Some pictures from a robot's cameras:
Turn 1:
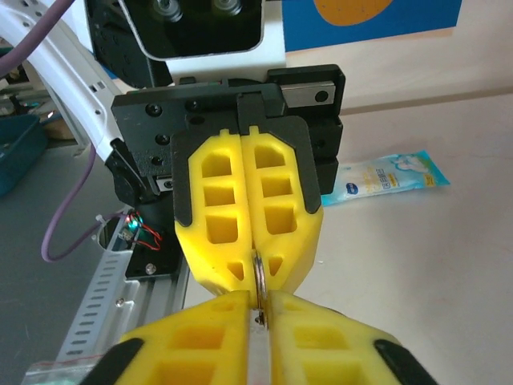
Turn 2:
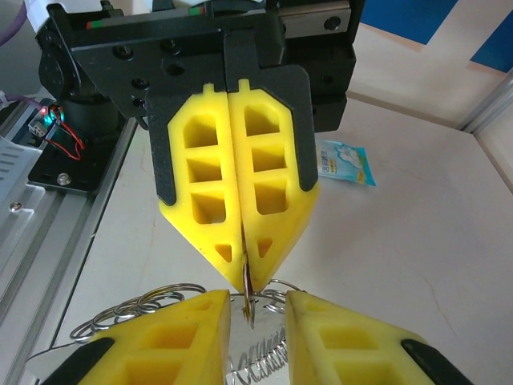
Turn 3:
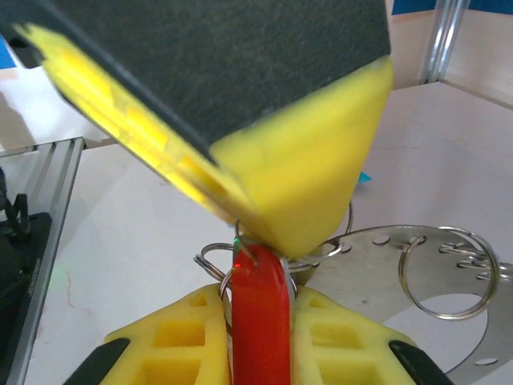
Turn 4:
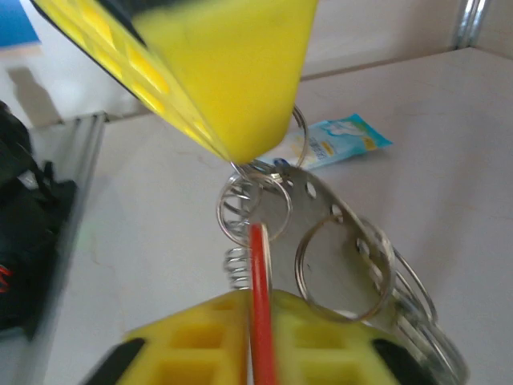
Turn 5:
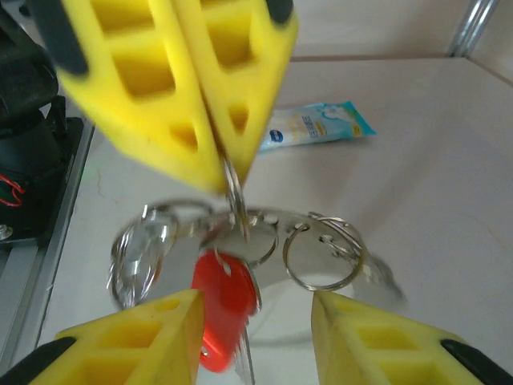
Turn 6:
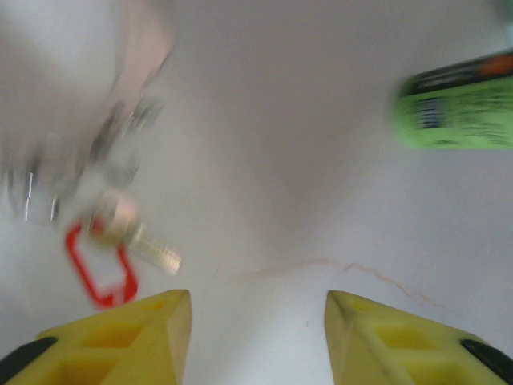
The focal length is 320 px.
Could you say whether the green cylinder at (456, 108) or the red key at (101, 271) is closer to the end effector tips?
red key

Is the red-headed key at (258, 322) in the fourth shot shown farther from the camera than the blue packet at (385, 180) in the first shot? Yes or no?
No.

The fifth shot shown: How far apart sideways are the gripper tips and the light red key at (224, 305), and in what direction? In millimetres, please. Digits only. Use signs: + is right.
-11

